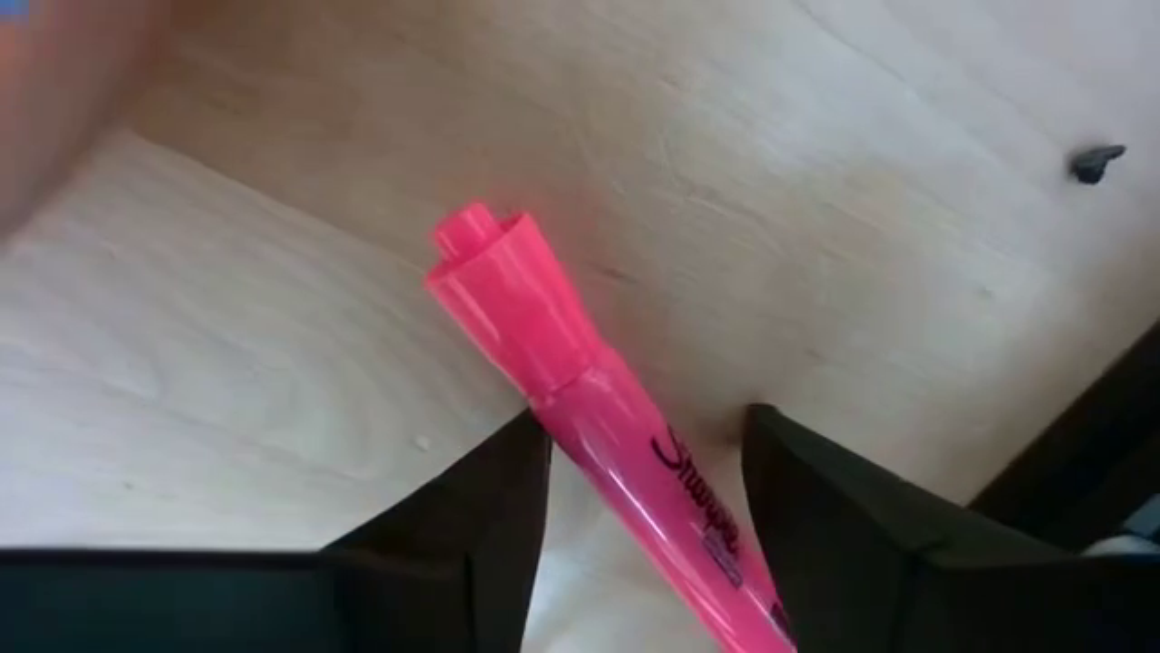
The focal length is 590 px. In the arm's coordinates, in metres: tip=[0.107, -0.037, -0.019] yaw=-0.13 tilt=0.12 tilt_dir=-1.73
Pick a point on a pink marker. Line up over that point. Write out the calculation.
Pink marker: pixel (580, 392)
Spot straight below the gripper: (639, 428)
Error right in the picture ≈ -0.010 m
Error up in the picture ≈ 0.016 m
Picture right, in the arm's axes = (cos(yaw), sin(yaw)) = (cos(-0.13), sin(-0.13)) = (0.992, -0.130)
Picture up, in the arm's axes = (-sin(yaw), cos(yaw)) = (0.130, 0.992)
Move = error right * picture right + error up * picture up = -0.010 * (0.992, -0.130) + 0.016 * (0.130, 0.992) = (-0.008, 0.017) m
New position = tip + move = (0.107, -0.037) + (-0.008, 0.017) = (0.099, -0.020) m
Length of the move = sqrt((-0.008)^2 + 0.017^2) = 0.019 m
Already lined up (within 0.02 m)? 0.019 < 0.02, so yes
